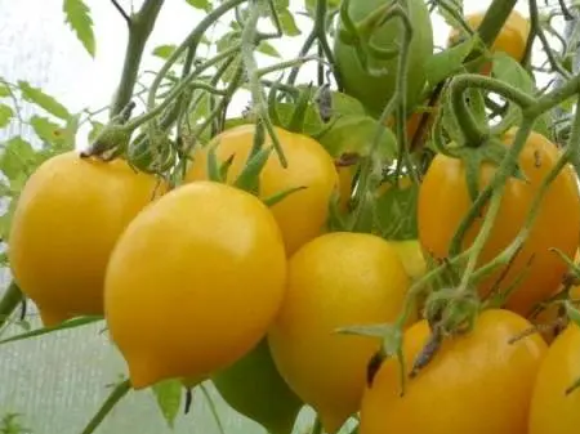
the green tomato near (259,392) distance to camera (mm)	507
